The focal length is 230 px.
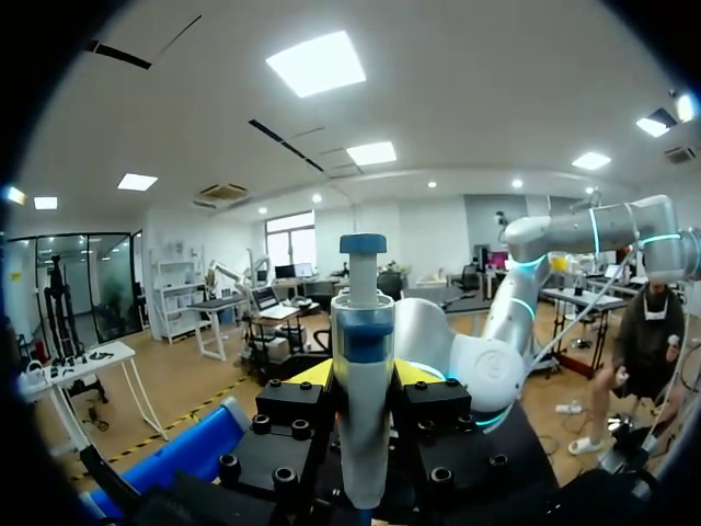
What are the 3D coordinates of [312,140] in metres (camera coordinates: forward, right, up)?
(2.388, -0.589, 1.580)

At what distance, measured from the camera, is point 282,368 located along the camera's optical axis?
2.29 meters

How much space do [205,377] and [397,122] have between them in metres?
3.59

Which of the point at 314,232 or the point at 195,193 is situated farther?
the point at 314,232

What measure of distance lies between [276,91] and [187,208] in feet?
12.52

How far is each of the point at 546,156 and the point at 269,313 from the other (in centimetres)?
432.3

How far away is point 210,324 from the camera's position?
4084 mm

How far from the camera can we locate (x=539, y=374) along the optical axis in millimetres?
1638

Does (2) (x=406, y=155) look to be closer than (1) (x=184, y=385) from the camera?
No

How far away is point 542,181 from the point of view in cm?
337.7

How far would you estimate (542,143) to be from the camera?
205.8cm

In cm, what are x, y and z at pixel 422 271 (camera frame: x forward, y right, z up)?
(512.3, 134.3, 6.6)

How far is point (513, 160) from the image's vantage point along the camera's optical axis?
2.85 m

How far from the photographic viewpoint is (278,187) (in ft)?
12.75

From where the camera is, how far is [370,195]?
4821mm

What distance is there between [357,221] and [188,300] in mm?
4119

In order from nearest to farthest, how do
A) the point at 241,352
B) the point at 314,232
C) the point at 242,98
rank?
the point at 242,98, the point at 241,352, the point at 314,232
